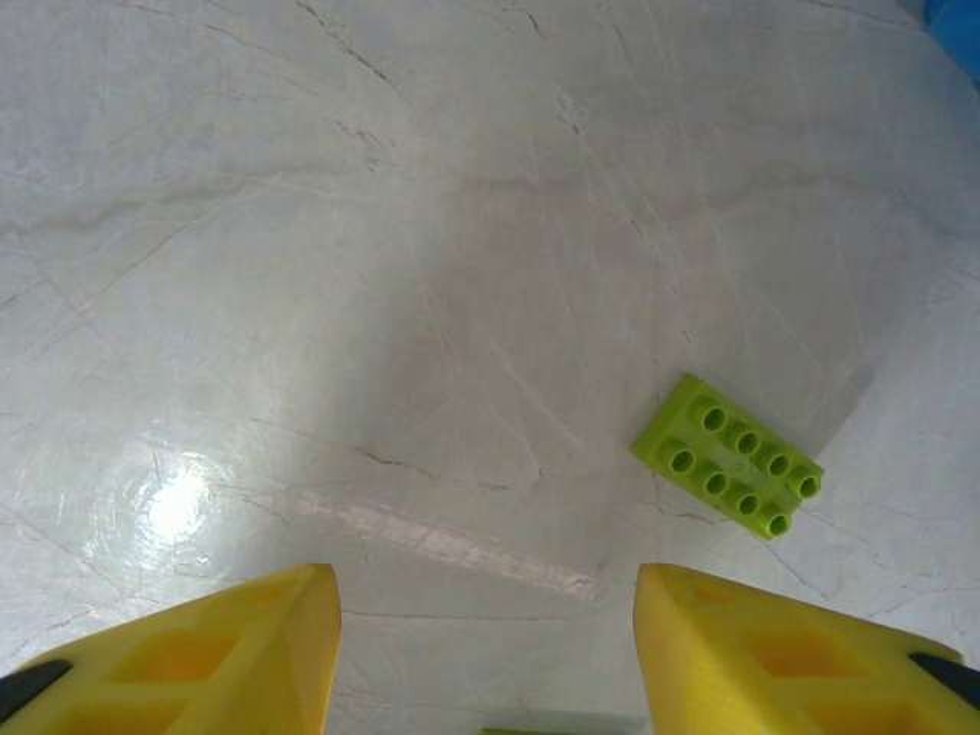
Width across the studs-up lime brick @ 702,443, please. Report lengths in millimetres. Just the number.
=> 31
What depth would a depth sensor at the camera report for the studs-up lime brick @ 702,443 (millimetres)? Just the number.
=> 188
